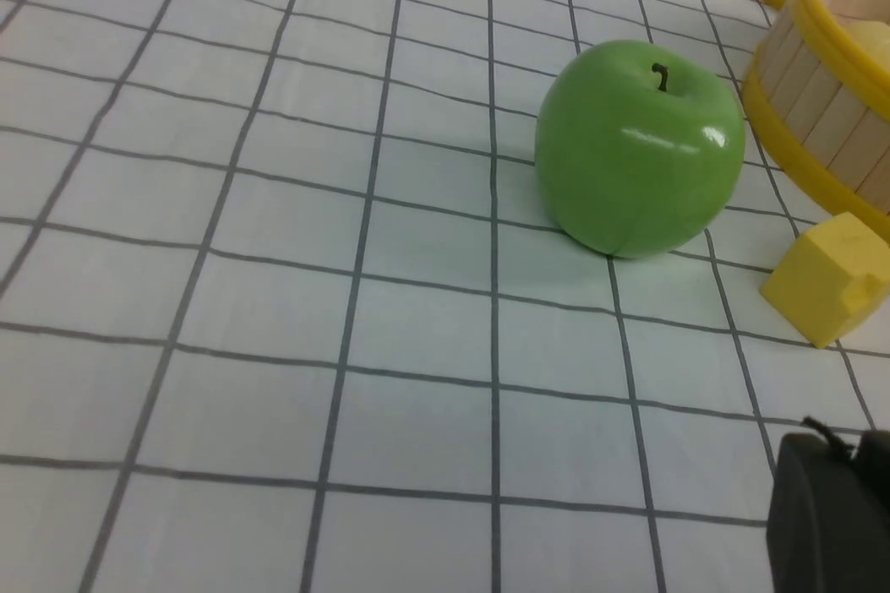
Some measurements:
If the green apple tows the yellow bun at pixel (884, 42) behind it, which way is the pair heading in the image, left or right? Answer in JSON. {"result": "left"}
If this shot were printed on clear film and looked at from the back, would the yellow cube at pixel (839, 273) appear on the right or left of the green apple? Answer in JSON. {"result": "left"}
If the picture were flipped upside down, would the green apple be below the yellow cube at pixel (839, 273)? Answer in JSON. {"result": "yes"}
